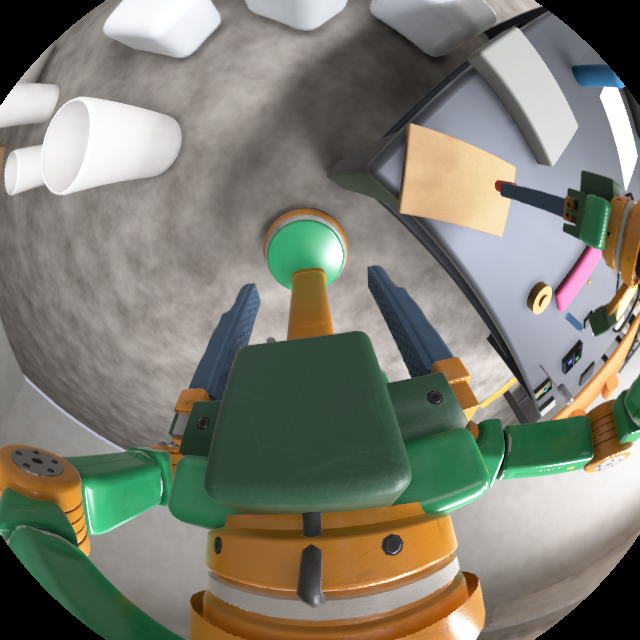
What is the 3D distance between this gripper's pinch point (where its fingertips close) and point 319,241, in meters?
0.859

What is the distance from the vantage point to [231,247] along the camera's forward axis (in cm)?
114.4

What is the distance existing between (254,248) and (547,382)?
1.574 metres

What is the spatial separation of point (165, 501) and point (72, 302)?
228.0 centimetres

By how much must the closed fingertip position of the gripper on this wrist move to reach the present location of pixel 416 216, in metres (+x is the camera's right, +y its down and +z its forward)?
(0.156, -0.135, 0.150)

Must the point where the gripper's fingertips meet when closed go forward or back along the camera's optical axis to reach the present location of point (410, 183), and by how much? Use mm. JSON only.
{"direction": "forward", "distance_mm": 103}

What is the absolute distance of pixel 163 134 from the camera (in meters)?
0.617

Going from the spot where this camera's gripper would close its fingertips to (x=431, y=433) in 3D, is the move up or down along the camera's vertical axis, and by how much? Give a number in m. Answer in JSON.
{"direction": "down", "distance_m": 0.054}

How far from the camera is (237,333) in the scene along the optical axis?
117 mm

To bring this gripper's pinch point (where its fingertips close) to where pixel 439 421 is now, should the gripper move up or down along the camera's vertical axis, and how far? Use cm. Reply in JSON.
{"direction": "down", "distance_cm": 5.2}

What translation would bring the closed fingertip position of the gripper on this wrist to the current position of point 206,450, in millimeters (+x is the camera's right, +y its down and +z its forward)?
(-25, 61, -116)

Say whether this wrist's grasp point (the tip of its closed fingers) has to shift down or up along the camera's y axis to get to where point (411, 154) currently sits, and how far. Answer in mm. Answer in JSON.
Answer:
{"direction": "up", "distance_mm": 201}

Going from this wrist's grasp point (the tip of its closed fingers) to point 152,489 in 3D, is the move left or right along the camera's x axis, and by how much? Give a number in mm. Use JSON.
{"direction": "left", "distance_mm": 168}

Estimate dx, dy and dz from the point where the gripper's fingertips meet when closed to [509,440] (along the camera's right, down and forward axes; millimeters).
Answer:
(210, 156, 0)

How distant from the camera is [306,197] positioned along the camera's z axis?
1.026 metres

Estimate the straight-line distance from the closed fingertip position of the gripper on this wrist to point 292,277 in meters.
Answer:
0.879

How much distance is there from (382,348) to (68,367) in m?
3.690

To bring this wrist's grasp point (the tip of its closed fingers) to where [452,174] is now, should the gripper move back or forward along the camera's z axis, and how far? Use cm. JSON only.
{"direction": "forward", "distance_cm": 9.1}

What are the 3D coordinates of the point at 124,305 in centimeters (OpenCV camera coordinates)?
(-143.5, -10.6, 127.7)

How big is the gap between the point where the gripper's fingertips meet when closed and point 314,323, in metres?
0.521
